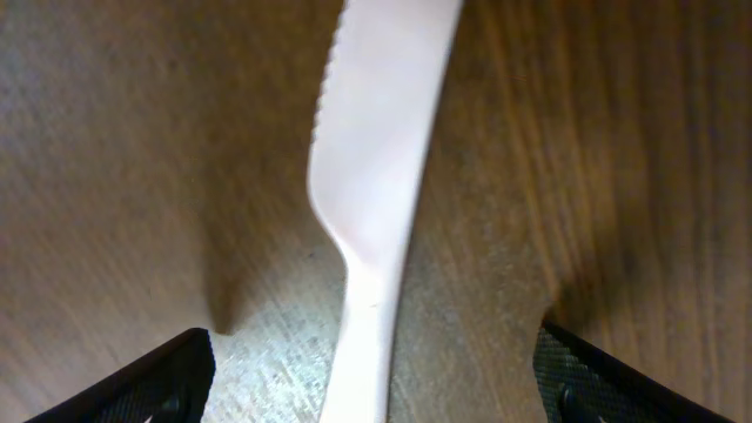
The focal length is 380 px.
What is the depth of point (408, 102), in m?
0.07
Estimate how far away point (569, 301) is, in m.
0.09
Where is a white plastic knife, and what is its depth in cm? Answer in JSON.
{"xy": [395, 33], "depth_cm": 7.0}
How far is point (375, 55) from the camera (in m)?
0.07
